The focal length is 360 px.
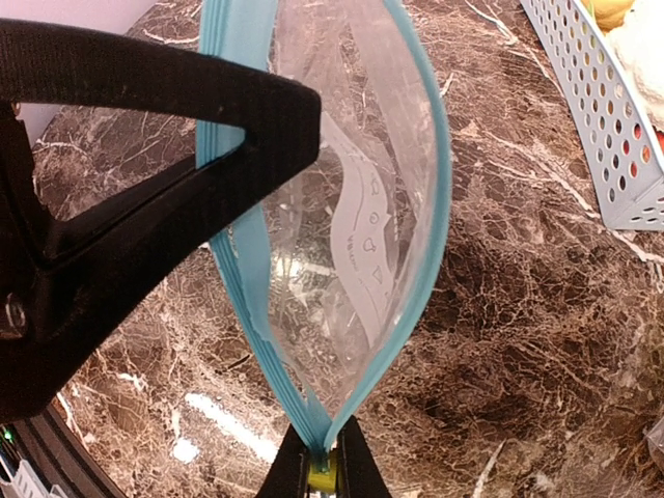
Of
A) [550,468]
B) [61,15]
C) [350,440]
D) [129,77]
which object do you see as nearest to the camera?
[129,77]

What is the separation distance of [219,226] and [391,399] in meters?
0.161

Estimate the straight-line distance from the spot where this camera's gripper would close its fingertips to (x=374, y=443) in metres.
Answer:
0.105

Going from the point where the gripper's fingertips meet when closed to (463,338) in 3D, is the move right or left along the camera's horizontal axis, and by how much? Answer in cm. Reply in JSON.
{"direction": "right", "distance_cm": 8.0}

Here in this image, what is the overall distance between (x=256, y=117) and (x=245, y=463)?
0.204 m

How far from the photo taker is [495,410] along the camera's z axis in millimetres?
169

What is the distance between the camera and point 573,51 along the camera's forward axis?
7.29 inches

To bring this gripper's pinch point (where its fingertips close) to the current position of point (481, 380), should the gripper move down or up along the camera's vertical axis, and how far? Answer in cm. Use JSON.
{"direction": "down", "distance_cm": 2.1}

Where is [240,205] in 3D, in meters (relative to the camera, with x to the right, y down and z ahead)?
(-0.015, -0.008, 0.063)

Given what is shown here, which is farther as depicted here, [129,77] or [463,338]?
[463,338]

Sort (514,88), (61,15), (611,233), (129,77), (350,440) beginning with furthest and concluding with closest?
(61,15) > (514,88) > (611,233) > (350,440) > (129,77)

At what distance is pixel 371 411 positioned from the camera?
0.605ft

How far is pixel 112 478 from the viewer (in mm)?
197

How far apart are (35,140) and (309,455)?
54.3cm

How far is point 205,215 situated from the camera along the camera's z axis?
0.059 m

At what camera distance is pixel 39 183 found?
1.101 feet

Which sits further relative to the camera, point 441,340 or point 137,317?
point 137,317

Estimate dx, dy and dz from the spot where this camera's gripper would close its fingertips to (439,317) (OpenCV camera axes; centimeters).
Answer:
(6.7, -1.3, 10.1)

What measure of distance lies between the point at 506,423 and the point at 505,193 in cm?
14.3

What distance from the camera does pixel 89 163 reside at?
31.6 centimetres

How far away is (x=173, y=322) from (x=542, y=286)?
0.241 metres

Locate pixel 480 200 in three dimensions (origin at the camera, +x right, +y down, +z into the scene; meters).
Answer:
(0.102, -0.031, 0.212)

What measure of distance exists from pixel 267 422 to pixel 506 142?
0.802 ft

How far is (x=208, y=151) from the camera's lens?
0.061 meters

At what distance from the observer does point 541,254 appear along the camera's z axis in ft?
0.629

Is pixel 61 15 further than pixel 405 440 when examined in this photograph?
Yes

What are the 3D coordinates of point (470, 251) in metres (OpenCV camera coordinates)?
(0.090, 0.001, 0.203)
